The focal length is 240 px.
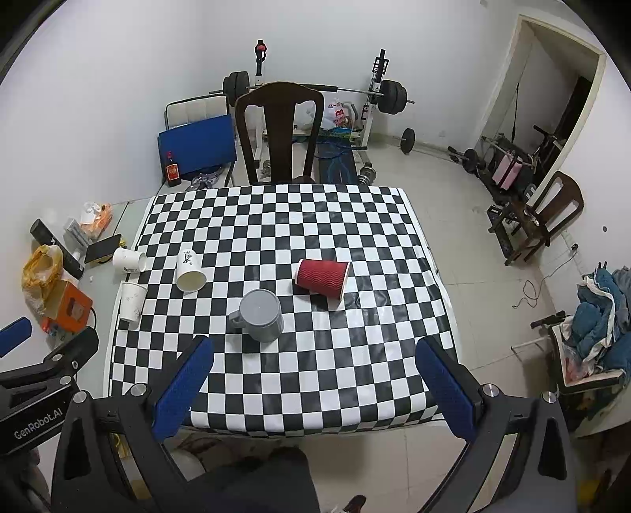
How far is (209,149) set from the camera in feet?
3.903

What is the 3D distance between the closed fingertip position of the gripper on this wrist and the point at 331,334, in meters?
0.416

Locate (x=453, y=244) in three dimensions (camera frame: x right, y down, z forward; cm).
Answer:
(110.8, -18.2, 170.1)

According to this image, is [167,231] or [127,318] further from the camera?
[167,231]

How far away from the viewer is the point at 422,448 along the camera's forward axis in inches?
35.91

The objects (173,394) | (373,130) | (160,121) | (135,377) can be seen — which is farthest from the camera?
(373,130)

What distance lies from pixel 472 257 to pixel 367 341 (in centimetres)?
162.6

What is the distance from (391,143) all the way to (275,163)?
188.8cm

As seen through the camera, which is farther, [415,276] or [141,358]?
[415,276]

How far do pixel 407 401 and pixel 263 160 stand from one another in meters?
2.163

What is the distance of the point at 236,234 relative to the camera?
653 millimetres

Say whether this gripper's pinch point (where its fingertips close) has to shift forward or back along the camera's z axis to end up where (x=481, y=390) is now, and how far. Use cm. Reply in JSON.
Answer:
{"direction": "back", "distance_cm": 6.1}

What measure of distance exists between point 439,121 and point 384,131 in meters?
0.709

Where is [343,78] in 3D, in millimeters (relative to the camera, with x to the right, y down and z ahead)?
(277, -1771, 1760)

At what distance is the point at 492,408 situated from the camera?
58 mm

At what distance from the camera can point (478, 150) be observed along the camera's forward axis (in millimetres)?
2353

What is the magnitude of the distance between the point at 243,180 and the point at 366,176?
100.3cm

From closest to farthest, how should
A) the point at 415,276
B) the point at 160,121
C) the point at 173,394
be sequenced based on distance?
the point at 173,394 → the point at 415,276 → the point at 160,121

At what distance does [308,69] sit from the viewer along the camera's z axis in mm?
1663

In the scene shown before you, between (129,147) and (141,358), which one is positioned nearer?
(141,358)

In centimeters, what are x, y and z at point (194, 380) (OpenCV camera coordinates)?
(-5.4, 5.0, 9.1)

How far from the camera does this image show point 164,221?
0.663m

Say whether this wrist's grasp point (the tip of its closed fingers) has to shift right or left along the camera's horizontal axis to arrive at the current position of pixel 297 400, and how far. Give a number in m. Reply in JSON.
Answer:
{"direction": "left", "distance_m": 0.035}

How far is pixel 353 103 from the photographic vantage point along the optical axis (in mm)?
2016

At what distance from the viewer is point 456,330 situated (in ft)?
1.775

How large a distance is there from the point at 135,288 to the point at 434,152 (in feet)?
10.207

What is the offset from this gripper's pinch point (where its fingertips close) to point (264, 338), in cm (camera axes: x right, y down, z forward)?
(-10.4, 11.0, 35.5)
